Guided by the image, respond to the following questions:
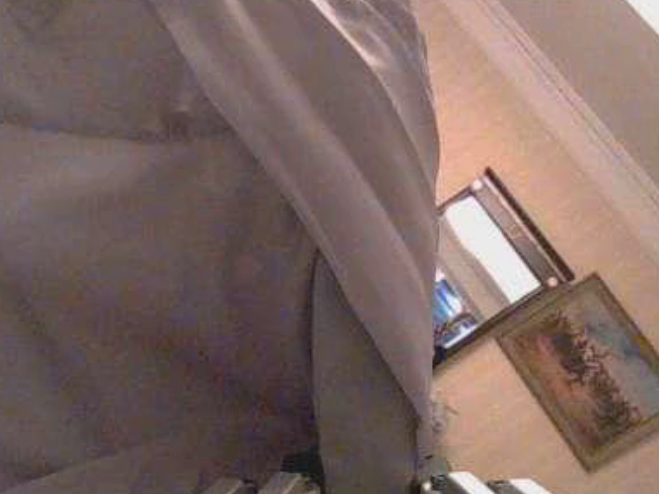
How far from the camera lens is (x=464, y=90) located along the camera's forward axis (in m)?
3.97

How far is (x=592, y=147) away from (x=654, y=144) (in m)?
0.41

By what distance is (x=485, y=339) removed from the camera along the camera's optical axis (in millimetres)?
3576

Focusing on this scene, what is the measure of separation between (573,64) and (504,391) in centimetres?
174.9

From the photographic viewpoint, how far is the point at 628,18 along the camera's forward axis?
9.653 ft

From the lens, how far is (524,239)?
3.62m

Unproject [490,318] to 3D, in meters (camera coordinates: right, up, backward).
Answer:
(0.850, -0.383, -3.565)

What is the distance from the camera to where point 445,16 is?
13.510 feet

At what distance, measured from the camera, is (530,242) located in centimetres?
360.4

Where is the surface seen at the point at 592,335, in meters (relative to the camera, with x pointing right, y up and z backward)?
(1.362, -0.464, -3.477)

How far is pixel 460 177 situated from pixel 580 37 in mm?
913

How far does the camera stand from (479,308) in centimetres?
358.9

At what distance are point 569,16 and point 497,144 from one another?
0.75m

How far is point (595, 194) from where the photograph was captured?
12.051ft

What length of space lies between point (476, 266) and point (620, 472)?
4.168 feet

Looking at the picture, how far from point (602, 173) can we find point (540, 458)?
156.1 centimetres

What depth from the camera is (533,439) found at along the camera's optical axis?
3.41 metres

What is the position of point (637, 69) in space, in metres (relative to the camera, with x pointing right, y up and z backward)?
(1.383, 0.792, -3.117)
